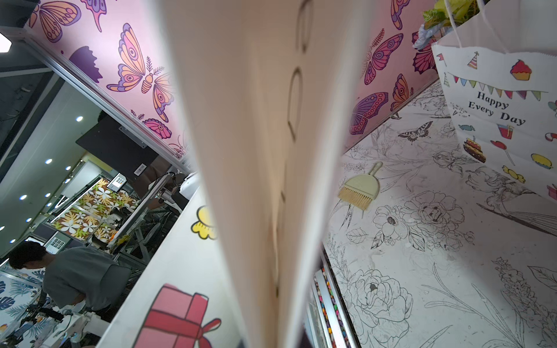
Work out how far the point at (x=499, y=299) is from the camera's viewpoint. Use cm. ~30.1 cm.
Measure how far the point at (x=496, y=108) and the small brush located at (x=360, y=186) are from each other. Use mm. ~350 mm.
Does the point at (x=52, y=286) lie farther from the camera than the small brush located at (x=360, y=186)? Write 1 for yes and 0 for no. 1
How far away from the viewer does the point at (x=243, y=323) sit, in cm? ~6.2 cm.
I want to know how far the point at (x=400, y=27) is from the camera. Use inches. ~25.8 in.
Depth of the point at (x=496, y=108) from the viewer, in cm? ~29.9 cm.
